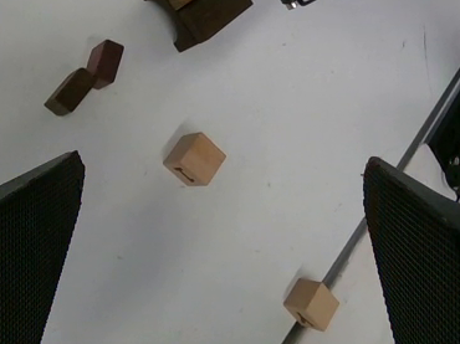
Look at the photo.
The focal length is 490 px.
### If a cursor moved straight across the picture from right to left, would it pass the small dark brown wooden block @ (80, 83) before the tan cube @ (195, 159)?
no

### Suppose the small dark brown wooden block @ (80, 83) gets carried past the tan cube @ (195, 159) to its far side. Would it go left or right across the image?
right

